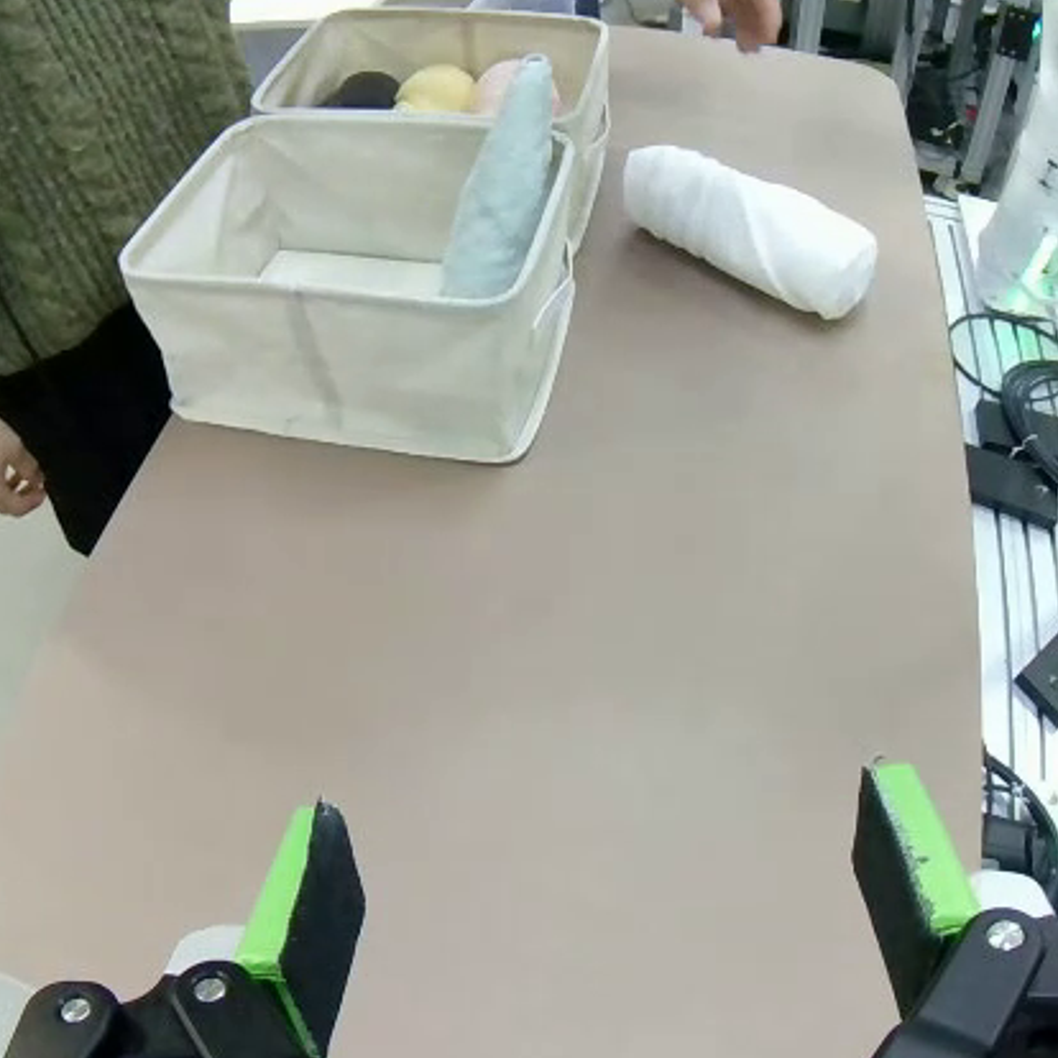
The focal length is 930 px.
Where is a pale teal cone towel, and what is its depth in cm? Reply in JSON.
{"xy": [504, 175], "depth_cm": 59.2}
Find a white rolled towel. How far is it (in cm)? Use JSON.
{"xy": [752, 223], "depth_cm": 69.3}
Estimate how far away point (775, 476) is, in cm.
62.7
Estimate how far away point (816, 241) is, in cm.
67.0
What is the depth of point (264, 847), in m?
0.483
